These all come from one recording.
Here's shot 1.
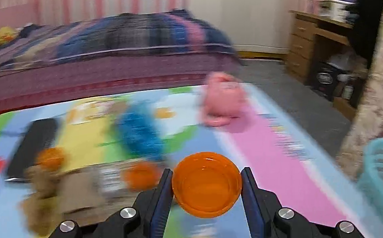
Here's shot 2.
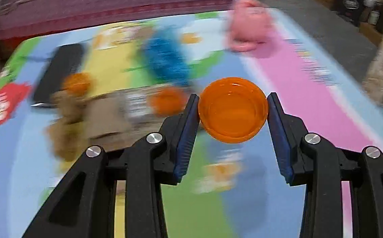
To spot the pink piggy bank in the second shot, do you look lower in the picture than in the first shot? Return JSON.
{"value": "no"}
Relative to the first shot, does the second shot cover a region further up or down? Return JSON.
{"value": "down"}
